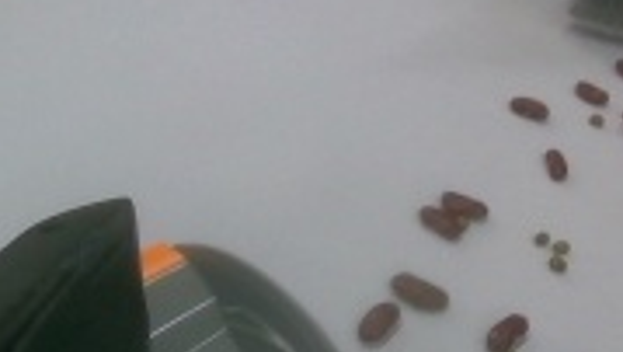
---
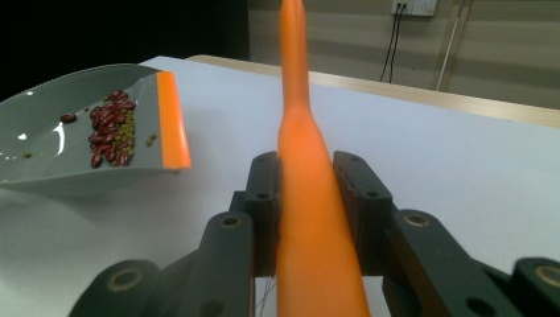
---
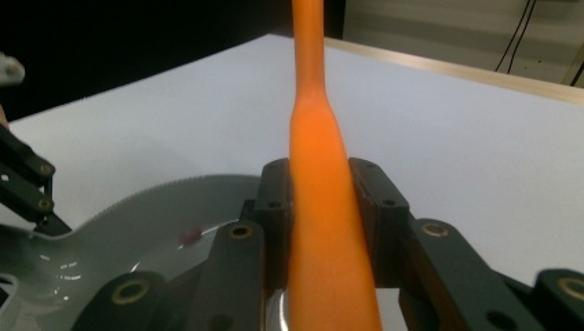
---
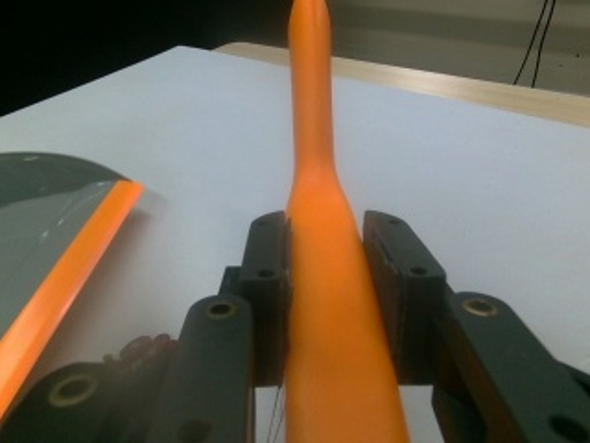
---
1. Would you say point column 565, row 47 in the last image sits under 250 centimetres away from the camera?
yes
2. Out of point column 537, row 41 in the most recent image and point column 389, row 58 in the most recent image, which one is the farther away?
Looks like point column 389, row 58 in the most recent image.
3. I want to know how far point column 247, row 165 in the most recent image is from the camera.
That's 29.9 centimetres.
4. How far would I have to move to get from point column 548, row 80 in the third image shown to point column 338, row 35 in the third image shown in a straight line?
Straight line: 83.6 centimetres.
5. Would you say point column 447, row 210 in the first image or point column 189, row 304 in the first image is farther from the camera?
The farther one is point column 447, row 210 in the first image.
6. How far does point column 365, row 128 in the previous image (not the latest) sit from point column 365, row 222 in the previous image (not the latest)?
Straight line: 22.0 centimetres.
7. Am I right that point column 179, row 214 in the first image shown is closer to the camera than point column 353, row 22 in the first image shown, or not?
yes
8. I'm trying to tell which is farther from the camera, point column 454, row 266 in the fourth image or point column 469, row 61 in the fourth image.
Point column 469, row 61 in the fourth image sits farther back.
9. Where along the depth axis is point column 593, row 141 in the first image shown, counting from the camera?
Looks like 28.4 centimetres.
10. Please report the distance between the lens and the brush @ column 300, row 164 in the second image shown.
10.9 centimetres.
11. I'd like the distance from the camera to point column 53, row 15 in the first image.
Estimated at 34.0 centimetres.
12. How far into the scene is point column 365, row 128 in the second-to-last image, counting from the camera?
Estimated at 29.1 centimetres.
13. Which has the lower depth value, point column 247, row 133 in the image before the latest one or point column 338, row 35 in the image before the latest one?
Should be point column 247, row 133 in the image before the latest one.
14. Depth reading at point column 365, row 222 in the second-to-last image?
About 8.4 centimetres from the camera.
